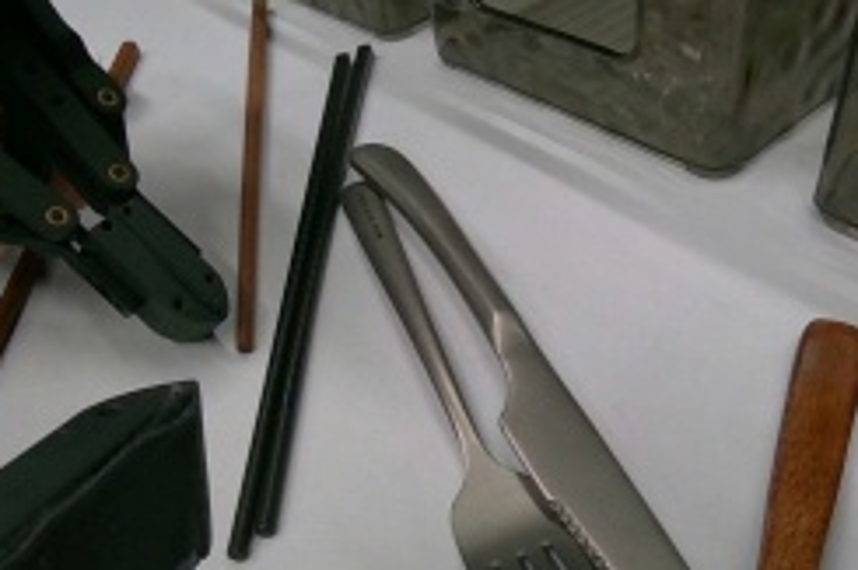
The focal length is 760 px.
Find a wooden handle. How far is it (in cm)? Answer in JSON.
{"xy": [793, 508], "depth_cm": 15.8}
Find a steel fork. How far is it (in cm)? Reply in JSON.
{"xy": [495, 512], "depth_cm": 17.2}
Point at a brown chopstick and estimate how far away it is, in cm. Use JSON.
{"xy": [250, 176], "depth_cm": 28.3}
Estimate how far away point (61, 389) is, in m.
0.223
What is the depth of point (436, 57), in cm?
32.7
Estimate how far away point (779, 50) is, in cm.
22.8
